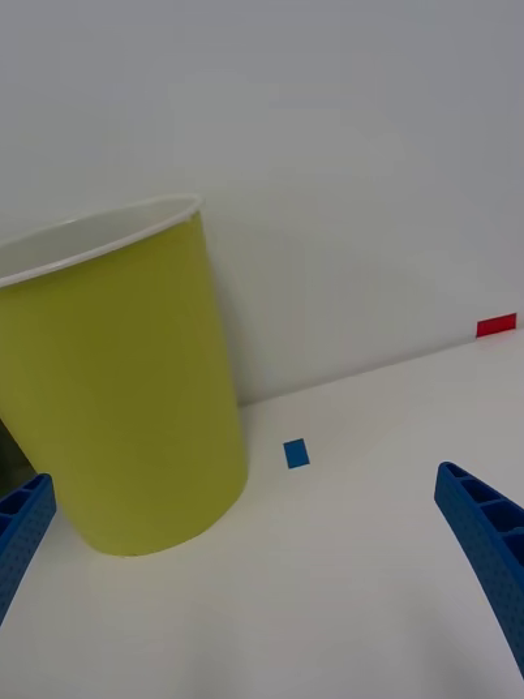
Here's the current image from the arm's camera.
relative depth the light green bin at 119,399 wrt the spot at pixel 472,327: -0.23 m
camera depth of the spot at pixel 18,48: 0.37 m
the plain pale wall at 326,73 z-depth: 0.42 m
